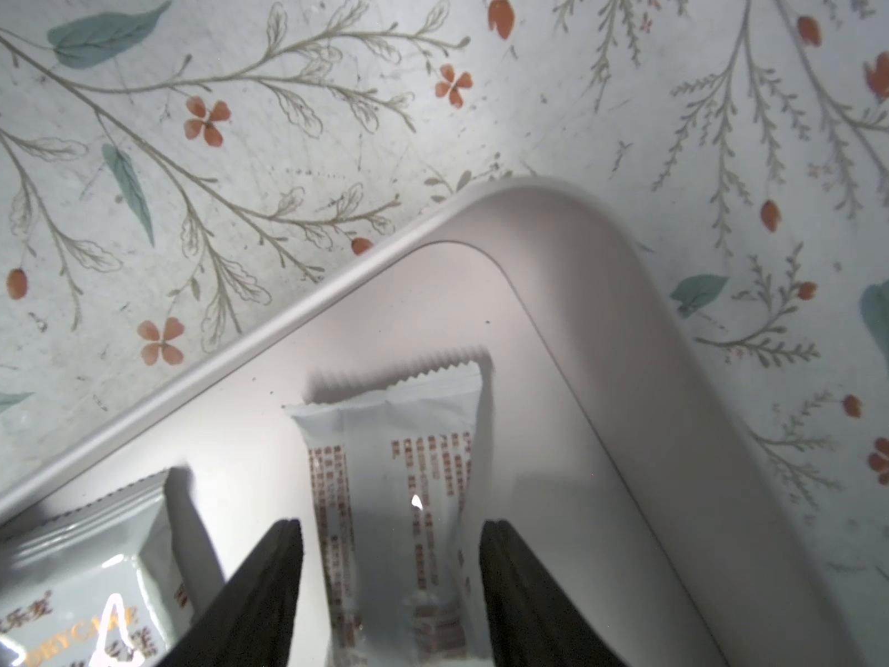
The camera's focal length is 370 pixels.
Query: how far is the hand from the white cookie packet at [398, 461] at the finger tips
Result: 0.7 in.
